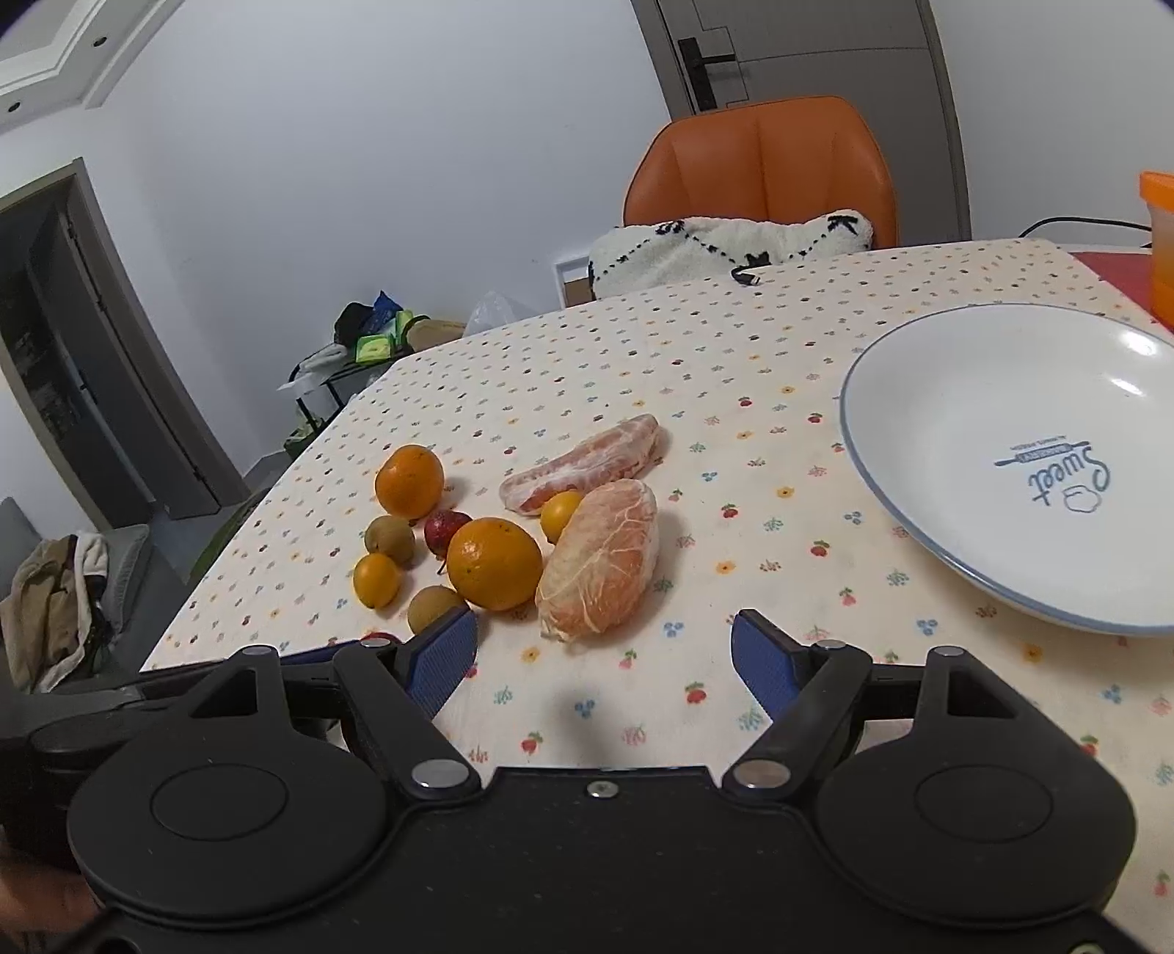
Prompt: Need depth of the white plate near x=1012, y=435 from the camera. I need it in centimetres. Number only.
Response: 19.2

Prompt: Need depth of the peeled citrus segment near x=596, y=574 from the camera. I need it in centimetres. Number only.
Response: 19.1

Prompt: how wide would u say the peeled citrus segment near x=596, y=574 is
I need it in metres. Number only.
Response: 0.038

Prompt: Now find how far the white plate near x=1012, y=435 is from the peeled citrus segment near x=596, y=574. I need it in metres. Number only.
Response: 0.191

